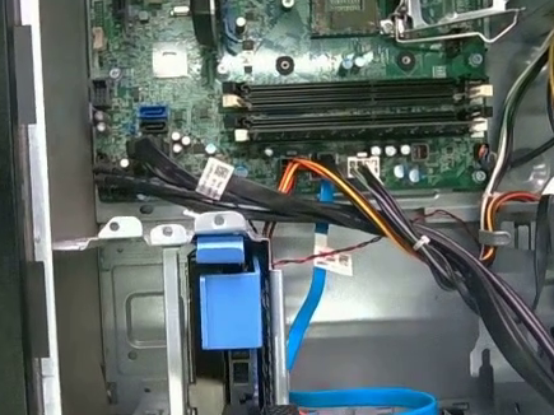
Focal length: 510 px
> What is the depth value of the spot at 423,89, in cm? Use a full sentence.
The distance from the camera to the spot at 423,89 comes out to 32.1 centimetres.
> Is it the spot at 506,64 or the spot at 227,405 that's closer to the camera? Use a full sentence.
Comparing the spot at 506,64 with the spot at 227,405, the nearer to the camera is the spot at 227,405.
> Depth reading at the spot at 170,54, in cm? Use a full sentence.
In camera coordinates, the spot at 170,54 has a depth of 31.1 centimetres.
